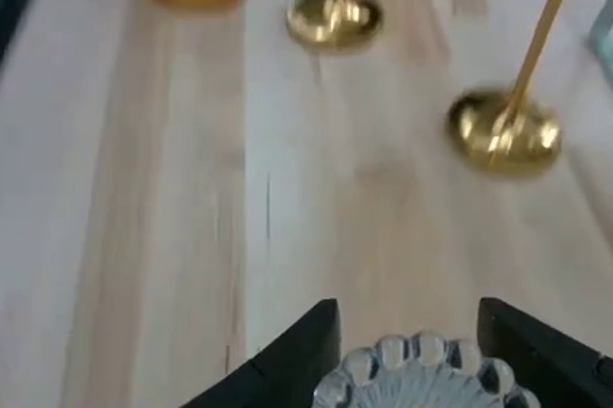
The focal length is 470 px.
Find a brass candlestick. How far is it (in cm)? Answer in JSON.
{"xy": [336, 15], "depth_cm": 30.9}
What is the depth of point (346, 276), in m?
0.217
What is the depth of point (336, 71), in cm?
29.5
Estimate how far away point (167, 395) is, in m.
0.183
